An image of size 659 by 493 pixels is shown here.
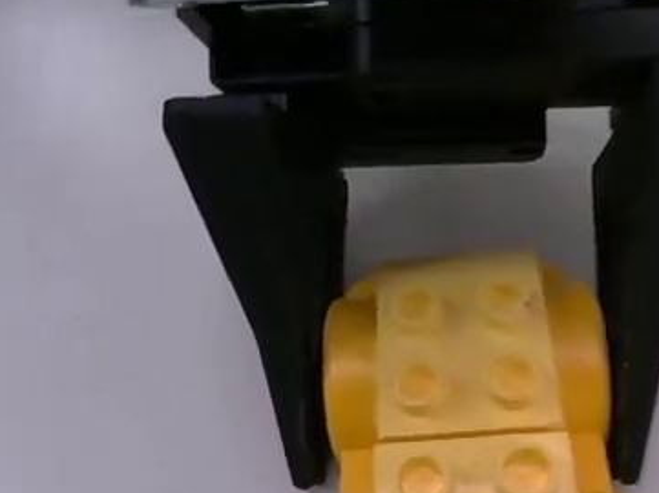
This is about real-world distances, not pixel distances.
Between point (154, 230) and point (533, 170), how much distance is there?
4.33 inches

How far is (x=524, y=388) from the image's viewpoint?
0.398ft

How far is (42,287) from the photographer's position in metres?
0.204

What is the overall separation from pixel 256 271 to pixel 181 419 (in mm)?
56

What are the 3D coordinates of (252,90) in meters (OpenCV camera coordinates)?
(-0.013, -0.027, 0.129)

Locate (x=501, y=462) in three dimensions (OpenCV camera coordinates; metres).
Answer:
(0.028, 0.035, 0.113)

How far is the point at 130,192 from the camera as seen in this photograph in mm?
222

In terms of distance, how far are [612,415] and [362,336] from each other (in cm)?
5.1

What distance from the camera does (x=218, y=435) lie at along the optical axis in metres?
0.168

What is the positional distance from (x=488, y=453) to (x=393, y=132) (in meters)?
0.075

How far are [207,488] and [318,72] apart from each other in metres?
0.094

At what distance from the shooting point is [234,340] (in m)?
0.184

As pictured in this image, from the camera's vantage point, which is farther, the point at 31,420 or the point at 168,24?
the point at 168,24

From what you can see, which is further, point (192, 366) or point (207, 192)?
point (192, 366)

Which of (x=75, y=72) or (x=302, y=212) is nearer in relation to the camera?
(x=302, y=212)

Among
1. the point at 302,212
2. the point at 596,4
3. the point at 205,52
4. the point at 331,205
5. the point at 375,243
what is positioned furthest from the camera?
the point at 205,52

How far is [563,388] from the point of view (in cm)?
12.2

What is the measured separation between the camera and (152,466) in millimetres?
166

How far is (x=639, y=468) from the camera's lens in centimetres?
13.3

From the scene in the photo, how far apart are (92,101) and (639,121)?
18.8 centimetres

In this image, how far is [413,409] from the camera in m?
0.122

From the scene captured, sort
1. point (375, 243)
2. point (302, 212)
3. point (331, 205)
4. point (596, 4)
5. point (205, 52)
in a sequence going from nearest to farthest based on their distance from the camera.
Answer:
point (596, 4)
point (302, 212)
point (331, 205)
point (375, 243)
point (205, 52)

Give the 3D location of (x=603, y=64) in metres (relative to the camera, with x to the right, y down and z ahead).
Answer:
(0.045, -0.030, 0.114)
